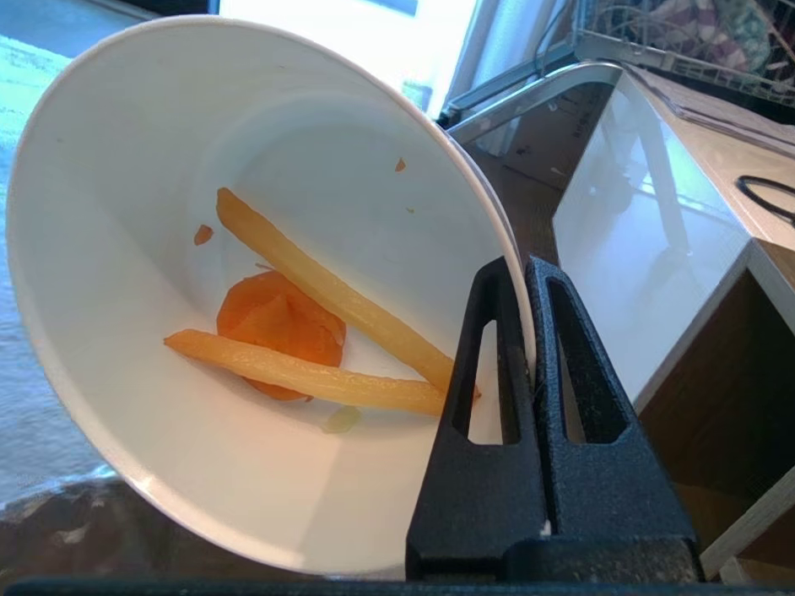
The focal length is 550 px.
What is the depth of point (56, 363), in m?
0.132
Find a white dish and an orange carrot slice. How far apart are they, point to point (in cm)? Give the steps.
White dish: at (190, 242), depth ≈ 15.8 cm
Orange carrot slice: at (278, 317), depth ≈ 15.9 cm
Offset across the image ≈ 3.3 cm
Depth offset = 15.9 − 15.8 = 0.1 cm
Total distance = √(offset across the image² + depth offset²) = √(3.3² + 0.1²) = 3.3 cm
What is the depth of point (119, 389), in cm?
14.2
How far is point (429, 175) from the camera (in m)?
0.139
